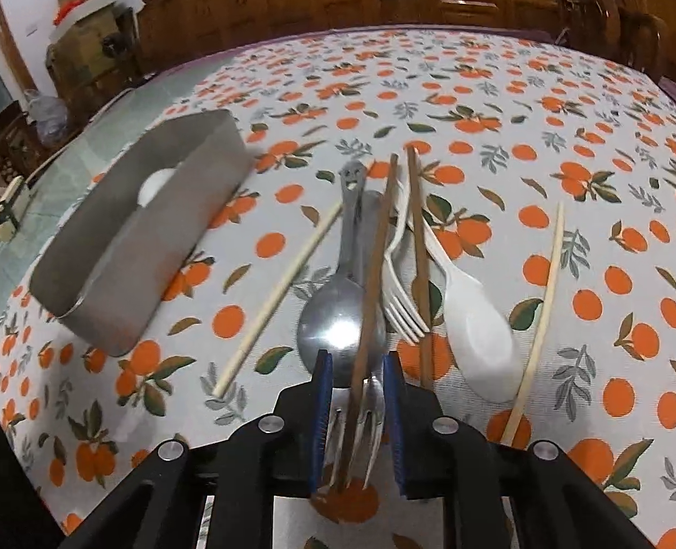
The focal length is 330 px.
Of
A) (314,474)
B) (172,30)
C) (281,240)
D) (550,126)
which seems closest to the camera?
(314,474)

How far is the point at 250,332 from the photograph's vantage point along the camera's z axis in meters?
0.17

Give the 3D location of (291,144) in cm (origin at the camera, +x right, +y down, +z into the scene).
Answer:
(-4.3, -11.8, 28.2)

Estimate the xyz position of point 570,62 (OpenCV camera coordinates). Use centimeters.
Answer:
(35.8, -33.8, 33.8)

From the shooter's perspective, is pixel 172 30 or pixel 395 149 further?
pixel 172 30

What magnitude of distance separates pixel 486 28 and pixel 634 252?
109.5 centimetres

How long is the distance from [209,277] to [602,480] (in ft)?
0.82

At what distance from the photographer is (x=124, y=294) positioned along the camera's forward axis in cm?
17.3

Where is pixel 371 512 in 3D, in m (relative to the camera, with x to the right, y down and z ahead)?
(0.013, 0.099, 0.110)

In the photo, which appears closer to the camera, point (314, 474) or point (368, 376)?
point (314, 474)

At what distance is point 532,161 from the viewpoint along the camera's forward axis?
0.21 metres

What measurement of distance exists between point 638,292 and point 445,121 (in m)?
0.21

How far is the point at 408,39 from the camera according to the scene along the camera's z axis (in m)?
0.45

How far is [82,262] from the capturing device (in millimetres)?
234

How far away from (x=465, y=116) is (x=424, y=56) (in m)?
0.20

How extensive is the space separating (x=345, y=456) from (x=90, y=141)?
0.85 metres

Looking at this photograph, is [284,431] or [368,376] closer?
[284,431]

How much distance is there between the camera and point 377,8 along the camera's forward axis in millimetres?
920

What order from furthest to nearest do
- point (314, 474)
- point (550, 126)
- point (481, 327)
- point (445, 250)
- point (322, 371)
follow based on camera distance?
point (550, 126) > point (445, 250) > point (481, 327) > point (322, 371) > point (314, 474)

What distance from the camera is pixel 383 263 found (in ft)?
0.56

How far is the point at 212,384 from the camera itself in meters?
0.16

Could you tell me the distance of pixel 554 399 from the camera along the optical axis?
11.8 cm

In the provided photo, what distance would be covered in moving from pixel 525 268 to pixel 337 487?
147 millimetres
